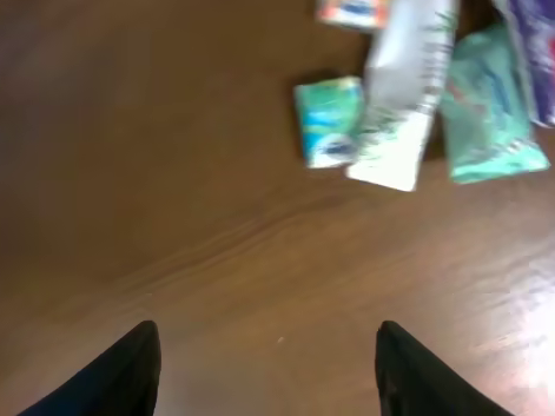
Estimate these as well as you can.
(1) If you walked around to the far side and faced the camera, would the white pouch seen at 410,55 be on your right or left relative to the pale green packet seen at 494,151?
[1] left
[2] right
Solution: 2
(2) If the camera pans left, does the pale green packet seen at 494,151 leave the frame earlier or later than whatever is at the centre right now?
[1] later
[2] earlier
Solution: 2
